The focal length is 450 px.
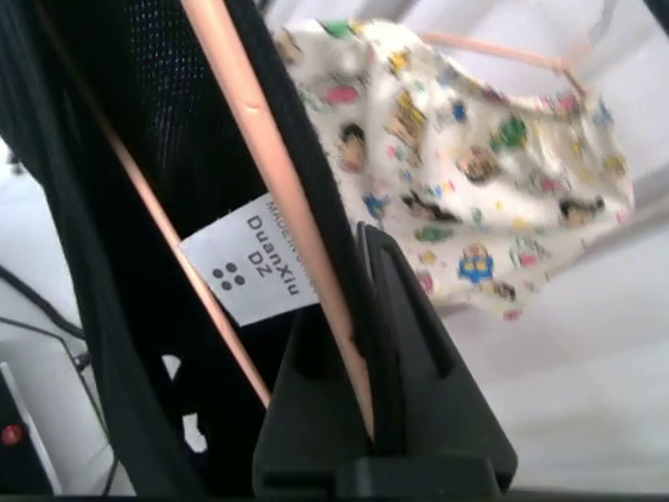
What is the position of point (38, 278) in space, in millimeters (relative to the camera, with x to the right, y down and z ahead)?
(-688, 63, 1008)

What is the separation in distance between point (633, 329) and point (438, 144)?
523mm

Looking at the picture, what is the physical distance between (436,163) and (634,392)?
56.0 centimetres

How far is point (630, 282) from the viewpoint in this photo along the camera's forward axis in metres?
0.698

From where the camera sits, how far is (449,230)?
52.3cm

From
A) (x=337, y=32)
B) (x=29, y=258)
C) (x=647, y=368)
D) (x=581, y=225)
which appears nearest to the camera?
(x=337, y=32)

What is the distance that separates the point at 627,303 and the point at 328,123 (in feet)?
1.882

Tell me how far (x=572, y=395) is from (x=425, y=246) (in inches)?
18.74

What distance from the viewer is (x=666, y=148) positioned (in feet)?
2.072

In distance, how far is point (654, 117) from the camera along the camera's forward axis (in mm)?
639

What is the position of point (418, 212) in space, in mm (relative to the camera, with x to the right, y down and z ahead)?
(89, -41, 484)

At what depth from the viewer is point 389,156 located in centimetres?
42.0

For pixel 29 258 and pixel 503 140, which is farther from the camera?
pixel 29 258

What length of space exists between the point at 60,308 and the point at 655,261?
1162 millimetres

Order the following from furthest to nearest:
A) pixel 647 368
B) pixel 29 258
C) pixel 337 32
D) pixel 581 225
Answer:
pixel 29 258
pixel 647 368
pixel 581 225
pixel 337 32

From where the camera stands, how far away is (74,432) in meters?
0.752

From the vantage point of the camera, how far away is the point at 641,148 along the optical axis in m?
0.657

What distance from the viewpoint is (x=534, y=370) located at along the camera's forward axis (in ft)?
2.879

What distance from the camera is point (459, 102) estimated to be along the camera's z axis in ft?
1.244

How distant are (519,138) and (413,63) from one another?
0.120m

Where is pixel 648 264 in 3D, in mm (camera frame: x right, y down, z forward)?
(460, 19, 672)

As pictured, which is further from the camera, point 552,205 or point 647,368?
point 647,368

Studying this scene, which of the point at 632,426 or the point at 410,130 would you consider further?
the point at 632,426
